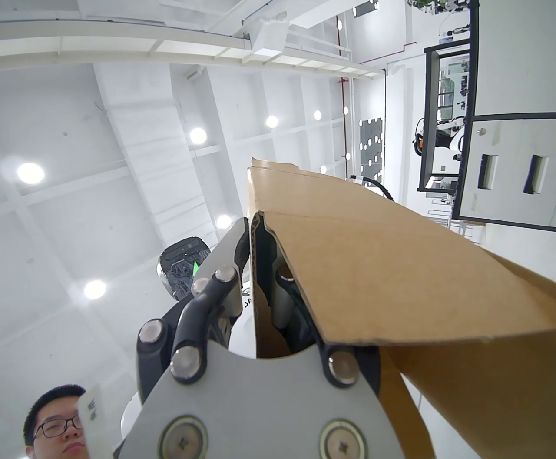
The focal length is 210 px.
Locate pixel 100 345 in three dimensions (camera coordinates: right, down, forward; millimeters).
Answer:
(-2926, 2086, 3492)

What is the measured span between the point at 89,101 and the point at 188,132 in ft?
5.138

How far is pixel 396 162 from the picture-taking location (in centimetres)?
614.8

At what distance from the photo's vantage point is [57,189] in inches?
113.82

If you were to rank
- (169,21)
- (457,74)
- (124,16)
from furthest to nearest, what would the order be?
(457,74), (169,21), (124,16)

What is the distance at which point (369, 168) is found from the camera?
22.219 ft

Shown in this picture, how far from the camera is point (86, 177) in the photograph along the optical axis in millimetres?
3110

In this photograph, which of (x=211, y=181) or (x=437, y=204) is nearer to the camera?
(x=211, y=181)

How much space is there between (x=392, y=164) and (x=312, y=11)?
4.497 meters

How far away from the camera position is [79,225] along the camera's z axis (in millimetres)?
3121

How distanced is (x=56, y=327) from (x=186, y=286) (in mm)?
4216

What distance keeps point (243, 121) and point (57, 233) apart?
3.837m

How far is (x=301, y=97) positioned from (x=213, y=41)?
2685mm

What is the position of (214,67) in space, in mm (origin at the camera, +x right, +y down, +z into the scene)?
(-1087, -3145, 4001)

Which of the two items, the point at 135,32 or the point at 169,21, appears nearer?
the point at 135,32

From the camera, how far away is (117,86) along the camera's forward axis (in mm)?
3098

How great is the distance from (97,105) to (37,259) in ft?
8.057

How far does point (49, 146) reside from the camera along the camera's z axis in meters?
2.800

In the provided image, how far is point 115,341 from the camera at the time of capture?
143.85 inches

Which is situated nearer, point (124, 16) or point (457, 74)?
point (124, 16)

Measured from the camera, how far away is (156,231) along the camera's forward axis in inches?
148.73

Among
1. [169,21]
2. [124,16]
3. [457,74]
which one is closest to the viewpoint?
[124,16]

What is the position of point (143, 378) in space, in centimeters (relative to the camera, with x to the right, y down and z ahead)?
(-4.0, 4.9, 6.4)
